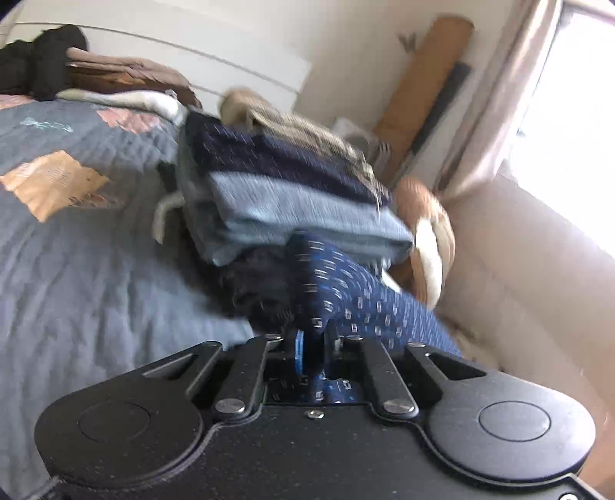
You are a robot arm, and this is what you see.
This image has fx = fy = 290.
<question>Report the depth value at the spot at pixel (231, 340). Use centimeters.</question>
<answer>About 20.5 cm.</answer>
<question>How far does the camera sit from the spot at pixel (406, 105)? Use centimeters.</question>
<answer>About 136.3 cm.</answer>
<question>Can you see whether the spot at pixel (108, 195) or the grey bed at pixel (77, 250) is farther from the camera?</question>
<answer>The spot at pixel (108, 195).</answer>
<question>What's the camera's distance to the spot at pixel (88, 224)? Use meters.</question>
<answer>About 0.224 m.</answer>
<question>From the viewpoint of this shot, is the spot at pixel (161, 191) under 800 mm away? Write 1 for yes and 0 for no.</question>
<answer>1</answer>
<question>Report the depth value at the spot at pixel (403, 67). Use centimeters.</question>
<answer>About 144.1 cm.</answer>
